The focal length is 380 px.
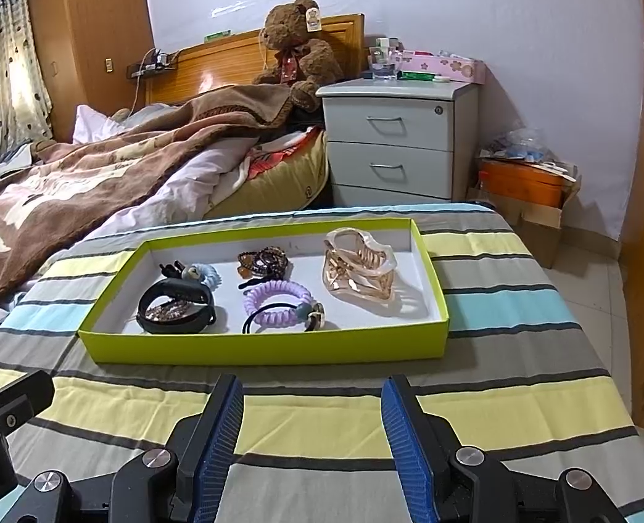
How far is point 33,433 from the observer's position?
198 millimetres

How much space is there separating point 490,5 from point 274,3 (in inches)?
37.46

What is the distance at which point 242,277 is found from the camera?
34.3 centimetres

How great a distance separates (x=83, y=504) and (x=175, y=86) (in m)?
2.227

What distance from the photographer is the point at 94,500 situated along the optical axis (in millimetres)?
60

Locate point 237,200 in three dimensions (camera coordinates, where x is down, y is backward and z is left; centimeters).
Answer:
(-15.3, -91.7, 20.8)

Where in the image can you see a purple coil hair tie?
(279, 301)

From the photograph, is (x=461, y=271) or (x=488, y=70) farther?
(x=488, y=70)

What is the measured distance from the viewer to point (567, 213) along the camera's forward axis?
3.949ft

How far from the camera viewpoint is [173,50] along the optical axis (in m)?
1.865

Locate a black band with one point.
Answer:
(177, 307)

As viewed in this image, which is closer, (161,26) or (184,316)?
(184,316)

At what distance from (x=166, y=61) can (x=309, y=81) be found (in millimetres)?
1191

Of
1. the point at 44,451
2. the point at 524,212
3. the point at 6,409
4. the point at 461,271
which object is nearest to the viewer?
the point at 6,409

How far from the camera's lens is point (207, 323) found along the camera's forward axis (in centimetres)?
28.2

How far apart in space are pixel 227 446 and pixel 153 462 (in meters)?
0.026

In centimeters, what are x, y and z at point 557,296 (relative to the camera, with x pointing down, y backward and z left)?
(2.7, -27.8, -20.1)

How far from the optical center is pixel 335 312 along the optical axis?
0.290 meters

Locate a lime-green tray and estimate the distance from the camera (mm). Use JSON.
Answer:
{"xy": [263, 347], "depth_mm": 239}

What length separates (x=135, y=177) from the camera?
3.013 feet
